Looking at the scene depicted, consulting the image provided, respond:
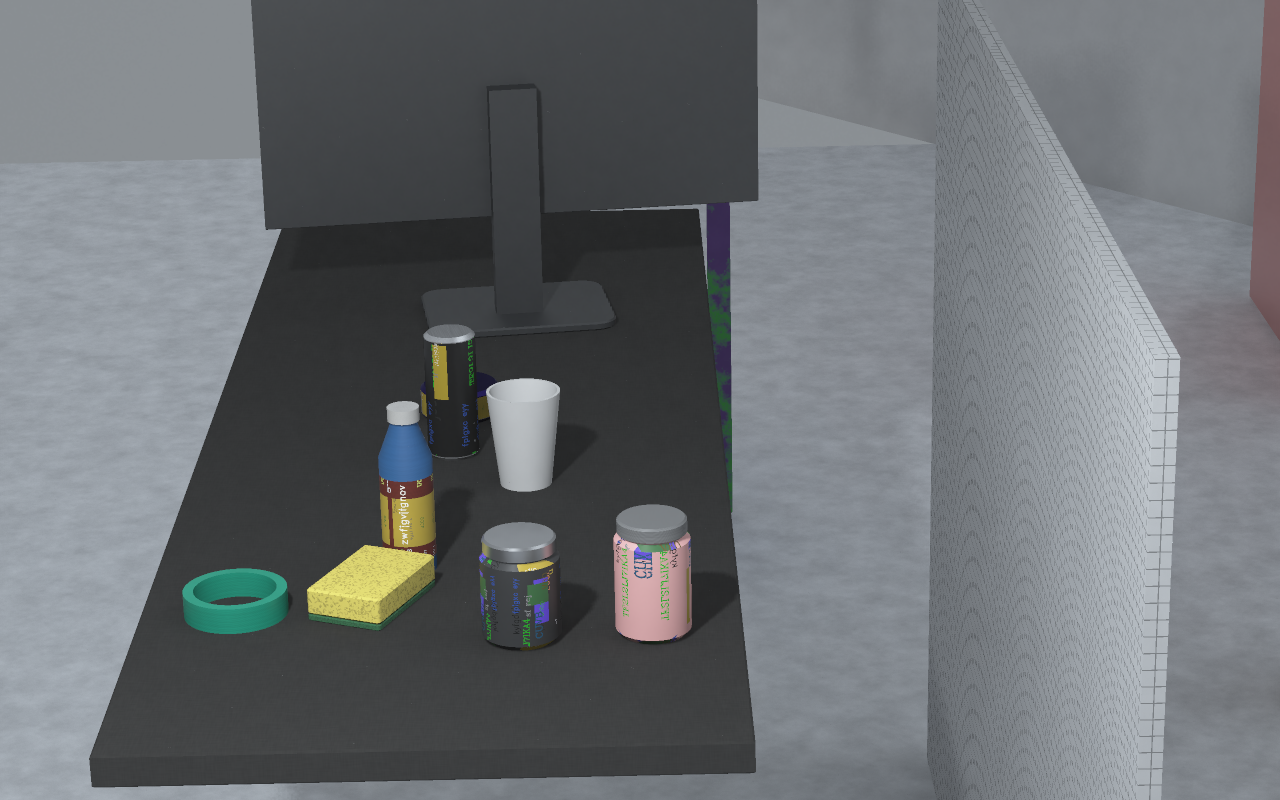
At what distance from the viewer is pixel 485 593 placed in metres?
2.645

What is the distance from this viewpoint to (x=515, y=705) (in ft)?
8.353

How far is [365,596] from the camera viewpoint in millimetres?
2694

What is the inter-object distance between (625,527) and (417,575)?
0.234 meters

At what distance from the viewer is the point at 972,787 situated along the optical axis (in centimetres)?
369.8

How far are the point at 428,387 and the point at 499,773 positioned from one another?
0.694 metres

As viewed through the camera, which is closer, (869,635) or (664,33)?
(664,33)

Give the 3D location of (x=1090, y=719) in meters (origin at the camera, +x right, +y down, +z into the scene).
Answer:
(0.410, 0.291, 2.727)

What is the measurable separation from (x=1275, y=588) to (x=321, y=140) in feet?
6.661

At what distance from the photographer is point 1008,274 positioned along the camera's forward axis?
3243 millimetres

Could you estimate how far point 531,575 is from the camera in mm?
2623

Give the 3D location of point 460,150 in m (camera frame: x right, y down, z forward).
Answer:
(-0.209, -0.290, 3.489)

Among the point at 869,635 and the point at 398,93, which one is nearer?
the point at 398,93

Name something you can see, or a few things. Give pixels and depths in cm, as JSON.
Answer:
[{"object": "monitor", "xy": [504, 125], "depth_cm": 346.0}]

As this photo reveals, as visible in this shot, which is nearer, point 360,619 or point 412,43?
point 360,619

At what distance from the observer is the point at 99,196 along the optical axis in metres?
7.170

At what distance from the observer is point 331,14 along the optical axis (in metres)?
3.415

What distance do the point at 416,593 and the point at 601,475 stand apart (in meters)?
0.354
